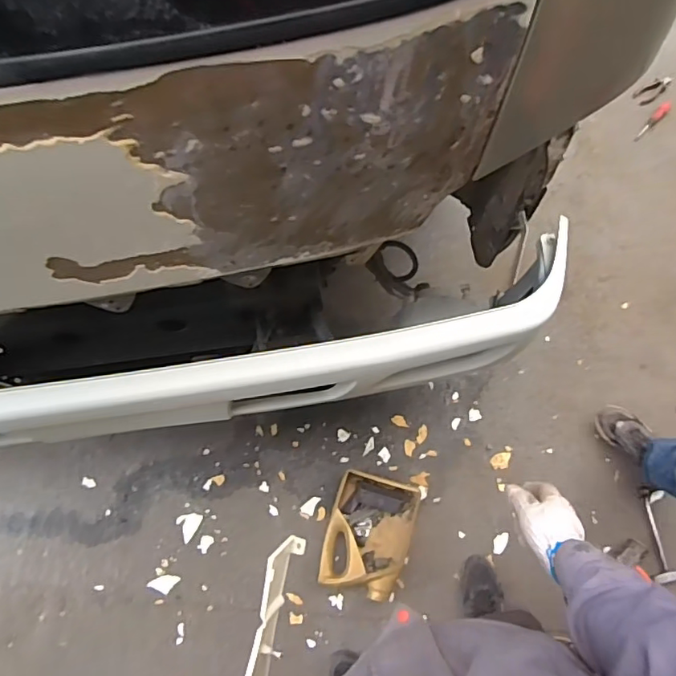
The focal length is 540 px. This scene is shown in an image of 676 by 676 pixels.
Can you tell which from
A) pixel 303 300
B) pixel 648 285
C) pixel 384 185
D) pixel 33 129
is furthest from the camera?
pixel 648 285

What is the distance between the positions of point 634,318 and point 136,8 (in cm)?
152.7

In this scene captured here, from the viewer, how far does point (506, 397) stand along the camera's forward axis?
4.880 feet

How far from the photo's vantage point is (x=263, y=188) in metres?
0.58

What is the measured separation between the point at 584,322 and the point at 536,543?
1.14 metres

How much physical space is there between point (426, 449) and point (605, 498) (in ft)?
1.62

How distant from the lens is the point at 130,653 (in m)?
1.30

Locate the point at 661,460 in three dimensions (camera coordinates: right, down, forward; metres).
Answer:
(0.741, 0.279, 1.146)

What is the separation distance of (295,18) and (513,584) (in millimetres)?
1271

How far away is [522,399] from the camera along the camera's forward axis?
1485 mm

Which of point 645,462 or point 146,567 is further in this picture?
point 146,567

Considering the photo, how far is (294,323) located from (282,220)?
478mm

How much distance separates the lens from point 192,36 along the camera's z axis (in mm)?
447

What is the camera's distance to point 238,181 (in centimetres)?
56.6

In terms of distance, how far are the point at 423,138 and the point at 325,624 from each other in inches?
45.88

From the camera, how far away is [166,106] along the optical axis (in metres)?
0.49

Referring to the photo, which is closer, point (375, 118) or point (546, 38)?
point (375, 118)

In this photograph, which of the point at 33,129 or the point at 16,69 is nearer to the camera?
the point at 16,69

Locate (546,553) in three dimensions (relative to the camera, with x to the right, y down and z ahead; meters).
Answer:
(0.239, 0.247, 0.574)

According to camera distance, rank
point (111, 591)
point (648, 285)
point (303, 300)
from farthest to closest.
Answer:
point (648, 285) → point (111, 591) → point (303, 300)

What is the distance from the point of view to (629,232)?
1771 millimetres

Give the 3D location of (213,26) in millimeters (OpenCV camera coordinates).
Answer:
(-88, -224, 446)

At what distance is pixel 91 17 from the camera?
0.43 meters
